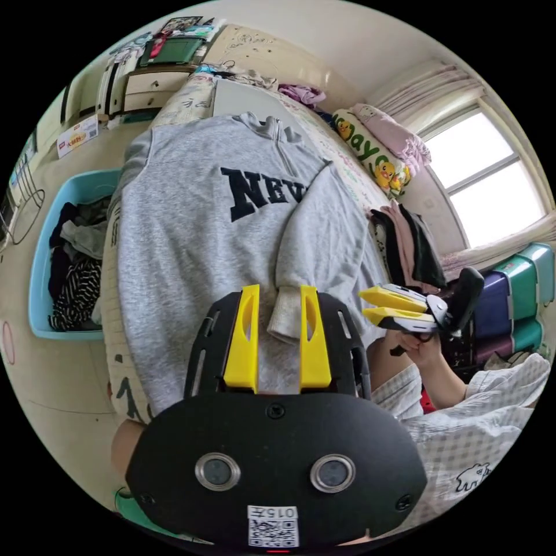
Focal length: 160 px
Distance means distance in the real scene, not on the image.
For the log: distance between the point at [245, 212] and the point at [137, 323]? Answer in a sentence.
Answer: My estimate is 22.1 cm.
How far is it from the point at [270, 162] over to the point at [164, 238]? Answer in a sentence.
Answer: They're about 31.1 cm apart.
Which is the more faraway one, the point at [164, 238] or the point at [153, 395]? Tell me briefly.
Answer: The point at [164, 238].
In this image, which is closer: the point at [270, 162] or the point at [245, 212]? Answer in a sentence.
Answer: The point at [245, 212] is closer.
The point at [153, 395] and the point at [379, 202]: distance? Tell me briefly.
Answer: About 123.0 cm apart.
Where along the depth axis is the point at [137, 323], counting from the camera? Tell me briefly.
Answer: Depth: 13.2 cm.
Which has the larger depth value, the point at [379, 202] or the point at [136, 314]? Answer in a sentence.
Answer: The point at [379, 202] is farther.
